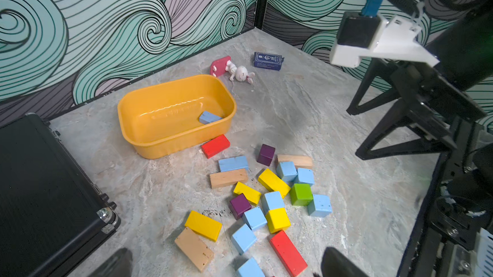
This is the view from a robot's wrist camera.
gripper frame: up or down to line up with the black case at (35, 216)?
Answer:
down
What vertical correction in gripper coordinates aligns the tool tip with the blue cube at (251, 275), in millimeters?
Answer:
down: 196
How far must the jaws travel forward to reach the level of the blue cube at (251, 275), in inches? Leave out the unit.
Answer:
4.2
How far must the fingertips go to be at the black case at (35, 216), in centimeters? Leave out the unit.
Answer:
33.4
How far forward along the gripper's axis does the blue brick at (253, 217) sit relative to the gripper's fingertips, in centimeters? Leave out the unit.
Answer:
17.7
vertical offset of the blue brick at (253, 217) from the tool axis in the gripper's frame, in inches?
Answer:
down: 6.4
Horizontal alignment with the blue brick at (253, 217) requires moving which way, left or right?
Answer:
right
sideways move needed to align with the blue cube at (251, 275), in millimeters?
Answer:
right: 37
